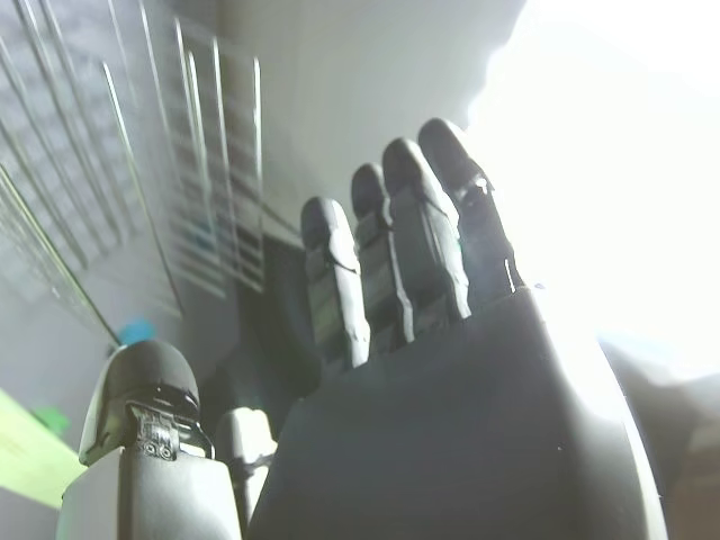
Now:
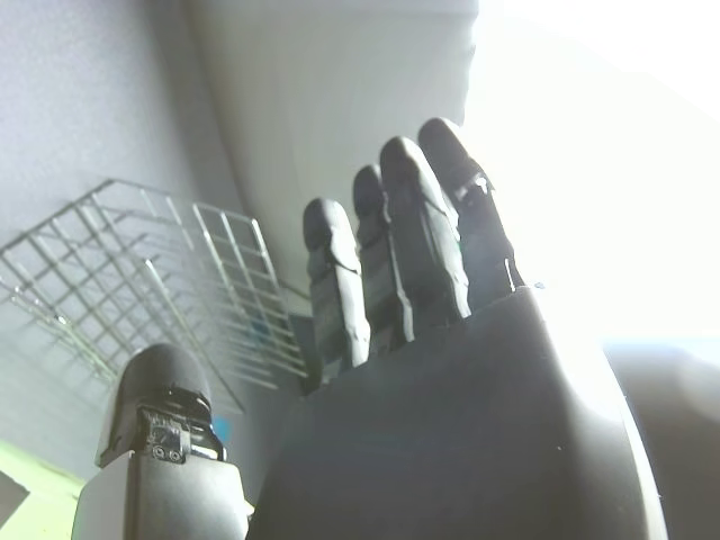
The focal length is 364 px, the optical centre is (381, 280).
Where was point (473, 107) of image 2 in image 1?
[518, 34]
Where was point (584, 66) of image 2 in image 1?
[643, 26]
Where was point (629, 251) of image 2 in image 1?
[608, 239]
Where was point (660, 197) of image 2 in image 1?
[657, 191]
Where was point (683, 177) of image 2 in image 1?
[684, 176]
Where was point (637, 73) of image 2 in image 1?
[688, 52]
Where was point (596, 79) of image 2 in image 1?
[649, 44]
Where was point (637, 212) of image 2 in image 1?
[630, 201]
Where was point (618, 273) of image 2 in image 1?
[589, 259]
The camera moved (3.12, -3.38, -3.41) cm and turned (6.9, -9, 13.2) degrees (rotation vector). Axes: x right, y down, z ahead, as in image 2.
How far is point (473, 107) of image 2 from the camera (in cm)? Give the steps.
Same point in image 1: (518, 34)
Lens distortion: small
With the camera's turn undone = (518, 34) rotated by (-6.9, 9, -13.2) degrees = (518, 51)
Disparity in y = 51 - 107 = -56 px
Pixels from centre = 51 - 280 = -229 px
Depth = (focal length * move down - pixels from centre * move ahead) / disparity = (364 * (-3.38) - (-229) * (-3.41)) / (-56) = (-1230.32 - 780.89) / (-56) = -2011.21 / (-56) = 35.9 cm
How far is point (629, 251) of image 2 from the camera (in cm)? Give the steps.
Same point in image 1: (608, 239)
Lens distortion: small
With the camera's turn undone = (608, 239) rotated by (-6.9, 9, -13.2) degrees = (679, 218)
Disparity in x = 679 - 629 = 50 px
Pixels from centre = 679 - 381 = 298 px
Depth = (focal length * move right - pixels from centre * move ahead) / disparity = (364 * 3.12 - 298 * (-3.41)) / 50 = (1135.68 - (-1016.18)) / 50 = 2151.86 / 50 = 43.0 cm
